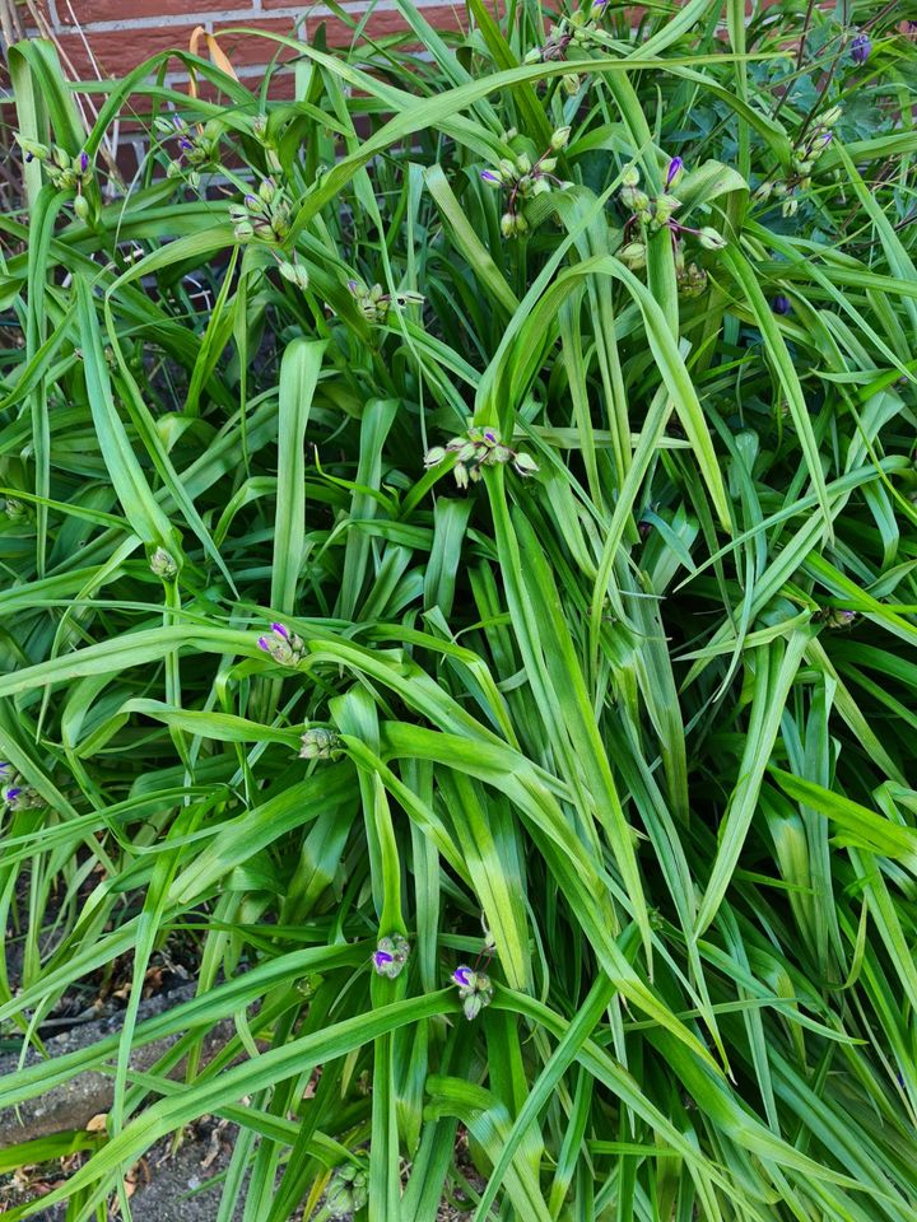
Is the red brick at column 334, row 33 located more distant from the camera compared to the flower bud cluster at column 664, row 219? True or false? true
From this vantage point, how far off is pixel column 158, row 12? 85.2 centimetres
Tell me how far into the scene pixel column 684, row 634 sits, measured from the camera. 62.2 centimetres
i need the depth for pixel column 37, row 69 53.0 centimetres
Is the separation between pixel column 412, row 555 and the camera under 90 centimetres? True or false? true
